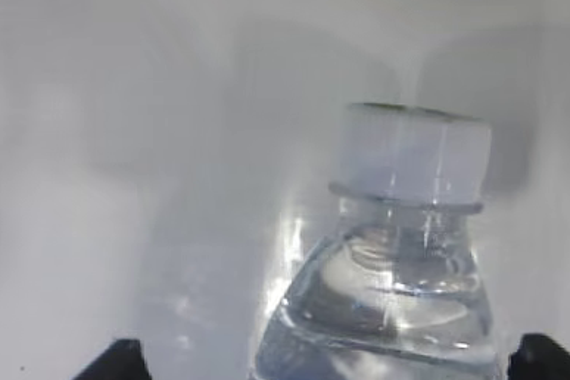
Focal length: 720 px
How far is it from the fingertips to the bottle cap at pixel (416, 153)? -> about 1.8in
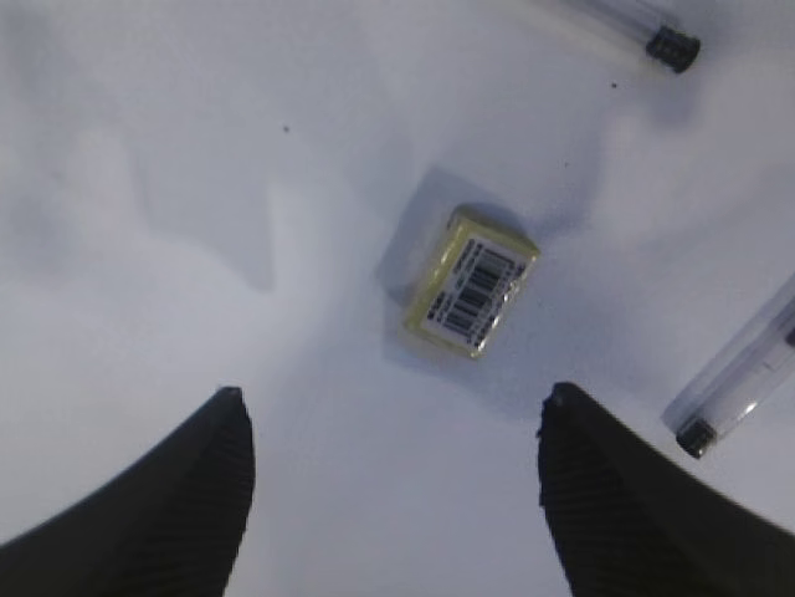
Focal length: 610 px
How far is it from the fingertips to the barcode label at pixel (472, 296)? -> about 1.5in
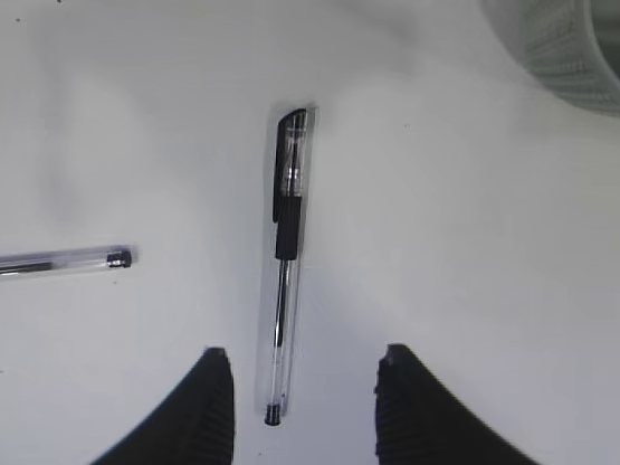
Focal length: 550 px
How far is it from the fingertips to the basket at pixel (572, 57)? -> about 4.8in
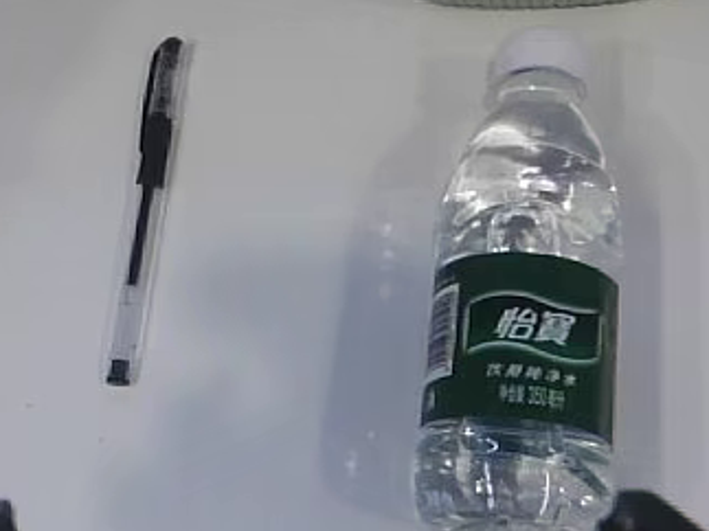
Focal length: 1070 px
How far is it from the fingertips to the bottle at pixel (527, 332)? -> about 8.4in
